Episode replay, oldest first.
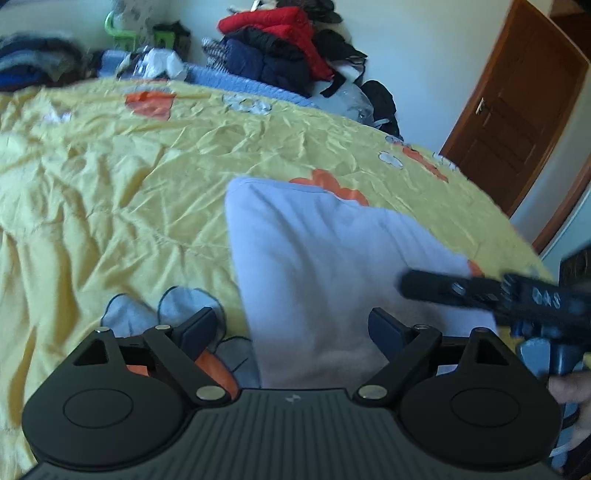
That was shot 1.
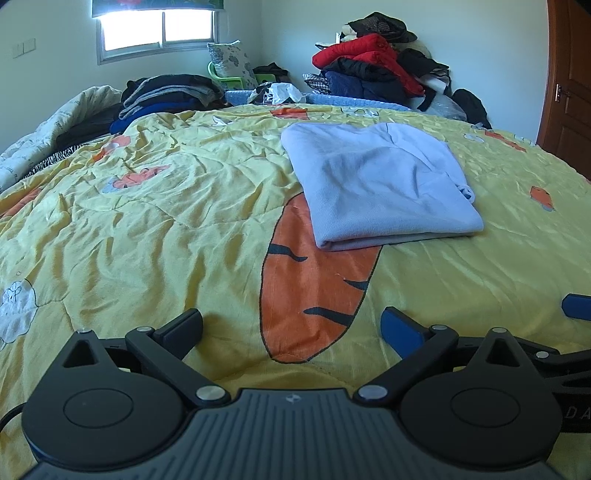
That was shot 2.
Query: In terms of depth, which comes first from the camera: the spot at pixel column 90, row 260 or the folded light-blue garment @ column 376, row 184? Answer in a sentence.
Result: Of the spot at pixel column 90, row 260 and the folded light-blue garment @ column 376, row 184, the lower depth value goes to the spot at pixel column 90, row 260.
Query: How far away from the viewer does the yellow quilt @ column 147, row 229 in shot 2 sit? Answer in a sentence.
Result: In camera coordinates, the yellow quilt @ column 147, row 229 in shot 2 has a depth of 213 mm.
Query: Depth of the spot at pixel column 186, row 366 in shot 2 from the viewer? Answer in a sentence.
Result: The range from the camera to the spot at pixel column 186, row 366 in shot 2 is 71 mm.
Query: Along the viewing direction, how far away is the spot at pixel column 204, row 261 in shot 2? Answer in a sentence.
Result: The spot at pixel column 204, row 261 in shot 2 appears at a camera distance of 181 mm.
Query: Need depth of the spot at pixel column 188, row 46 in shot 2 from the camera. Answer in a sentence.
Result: Measured from the camera, the spot at pixel column 188, row 46 in shot 2 is 1705 mm away.
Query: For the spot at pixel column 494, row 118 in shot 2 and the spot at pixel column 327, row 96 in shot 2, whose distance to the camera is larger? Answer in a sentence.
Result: Between the spot at pixel column 494, row 118 in shot 2 and the spot at pixel column 327, row 96 in shot 2, the more distant from the lens is the spot at pixel column 494, row 118 in shot 2.
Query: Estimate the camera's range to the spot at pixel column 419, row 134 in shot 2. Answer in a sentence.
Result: From where the picture was taken, the spot at pixel column 419, row 134 in shot 2 is about 297 mm away.
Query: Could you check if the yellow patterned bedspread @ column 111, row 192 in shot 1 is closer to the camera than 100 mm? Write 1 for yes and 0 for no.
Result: 0
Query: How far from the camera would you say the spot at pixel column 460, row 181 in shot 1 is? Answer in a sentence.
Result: Seen from the camera, the spot at pixel column 460, row 181 in shot 1 lies at a depth of 599 mm.
